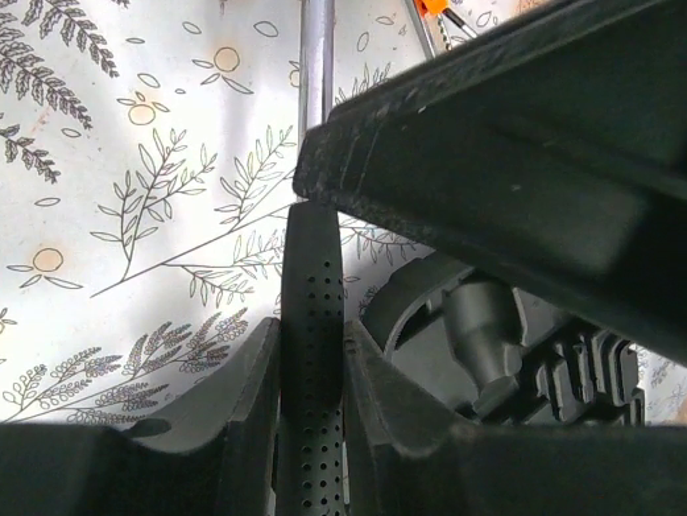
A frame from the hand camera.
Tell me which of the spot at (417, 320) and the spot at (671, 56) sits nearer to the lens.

the spot at (671, 56)

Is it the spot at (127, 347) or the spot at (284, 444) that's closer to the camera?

the spot at (284, 444)

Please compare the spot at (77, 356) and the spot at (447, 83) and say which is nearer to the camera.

the spot at (447, 83)

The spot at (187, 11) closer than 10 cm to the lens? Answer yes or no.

no

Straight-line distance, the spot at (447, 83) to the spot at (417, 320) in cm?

16.0 cm

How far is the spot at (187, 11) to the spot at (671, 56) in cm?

13.8 cm

